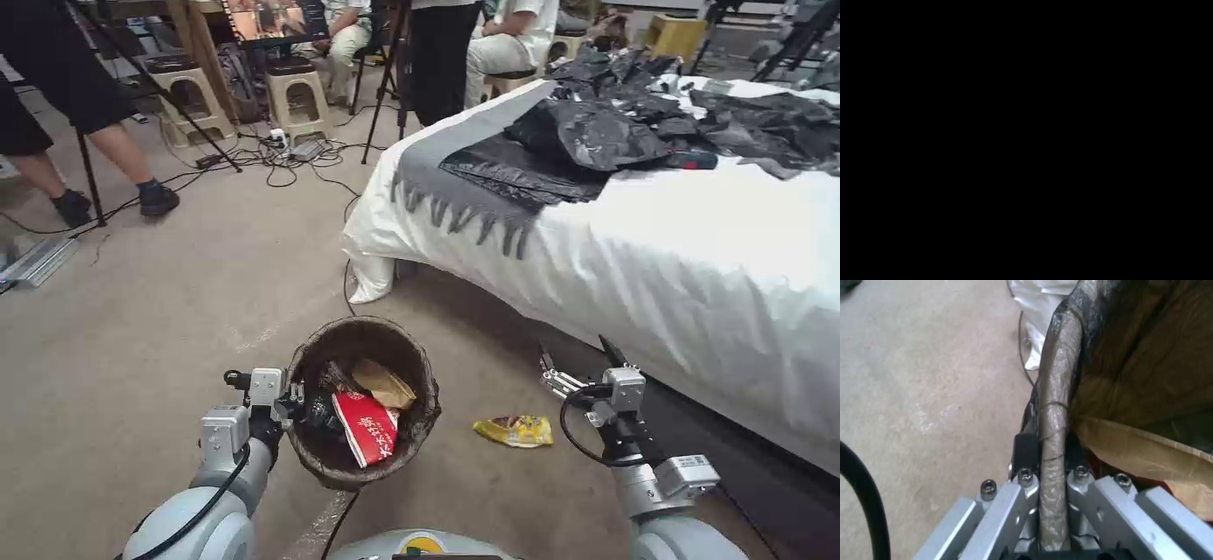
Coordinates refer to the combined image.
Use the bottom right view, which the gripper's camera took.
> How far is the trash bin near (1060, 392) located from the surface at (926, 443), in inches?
approx 21.3 inches
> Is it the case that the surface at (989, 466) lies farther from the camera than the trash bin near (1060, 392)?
yes
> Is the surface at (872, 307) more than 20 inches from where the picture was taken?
yes
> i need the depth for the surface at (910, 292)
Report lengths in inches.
Roughly 37.9 inches from the viewpoint.
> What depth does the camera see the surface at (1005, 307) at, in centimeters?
Around 87.4 centimeters.
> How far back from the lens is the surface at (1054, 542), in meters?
0.091 meters from the camera.
